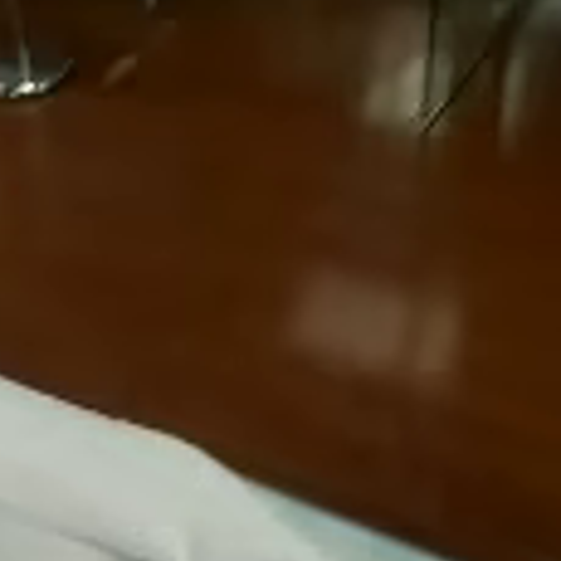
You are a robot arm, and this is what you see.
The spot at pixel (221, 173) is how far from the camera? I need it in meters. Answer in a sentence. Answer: The depth of the spot at pixel (221, 173) is 1.961m.
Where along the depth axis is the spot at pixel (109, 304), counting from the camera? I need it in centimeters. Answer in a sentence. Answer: The range from the camera to the spot at pixel (109, 304) is 170.1cm.
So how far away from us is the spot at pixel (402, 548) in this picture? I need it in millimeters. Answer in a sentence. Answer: The distance from the camera to the spot at pixel (402, 548) is 867mm.
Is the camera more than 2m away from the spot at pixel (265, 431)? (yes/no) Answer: No.
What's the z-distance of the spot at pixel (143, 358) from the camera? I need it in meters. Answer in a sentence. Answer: The spot at pixel (143, 358) appears at a camera distance of 1.606m.
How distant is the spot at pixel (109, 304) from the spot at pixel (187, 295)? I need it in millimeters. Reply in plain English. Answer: Straight-line distance, the spot at pixel (187, 295) to the spot at pixel (109, 304): 121mm.
